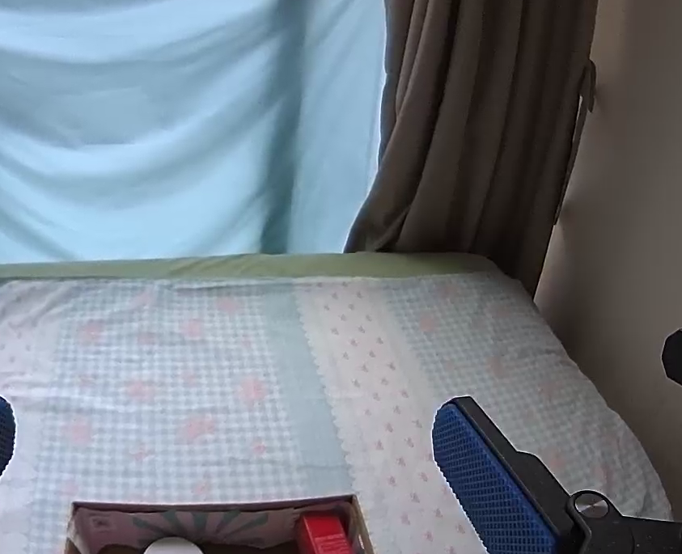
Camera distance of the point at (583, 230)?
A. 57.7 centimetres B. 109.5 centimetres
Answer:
B.
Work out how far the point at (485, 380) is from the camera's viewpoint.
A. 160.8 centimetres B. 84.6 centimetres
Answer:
B.
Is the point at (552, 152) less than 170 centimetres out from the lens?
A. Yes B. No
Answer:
A.
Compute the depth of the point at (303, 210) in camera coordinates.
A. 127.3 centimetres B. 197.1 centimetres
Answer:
A.
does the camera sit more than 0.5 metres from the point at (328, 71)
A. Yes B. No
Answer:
A.
